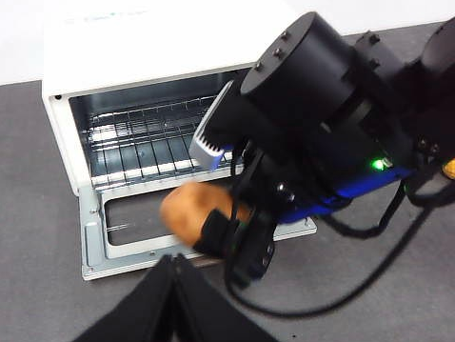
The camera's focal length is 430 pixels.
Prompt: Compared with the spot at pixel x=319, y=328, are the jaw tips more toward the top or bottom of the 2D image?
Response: The jaw tips are closer to the top edge than the spot at pixel x=319, y=328.

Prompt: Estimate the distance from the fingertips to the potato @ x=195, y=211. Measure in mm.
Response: It measures 246 mm.

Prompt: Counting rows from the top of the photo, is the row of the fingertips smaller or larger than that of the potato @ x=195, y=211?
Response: The row number is larger for the fingertips.

